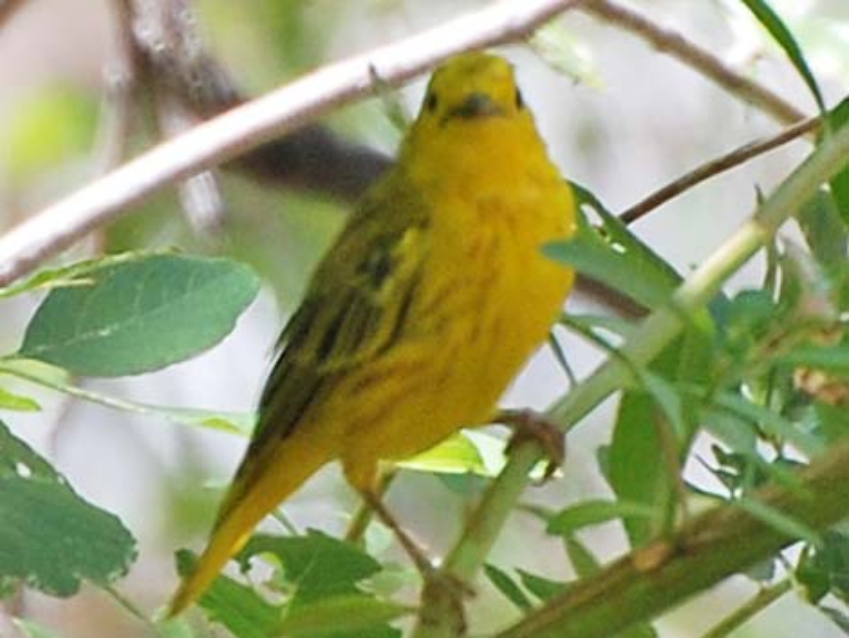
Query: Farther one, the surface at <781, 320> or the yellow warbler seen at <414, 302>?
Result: The yellow warbler seen at <414, 302>.
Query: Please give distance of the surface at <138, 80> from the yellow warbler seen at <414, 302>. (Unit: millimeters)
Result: That's roughly 147 mm.
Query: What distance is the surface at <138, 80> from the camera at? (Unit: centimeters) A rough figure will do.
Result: The camera is 61 cm from the surface at <138, 80>.
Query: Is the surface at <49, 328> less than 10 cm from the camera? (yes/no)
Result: No
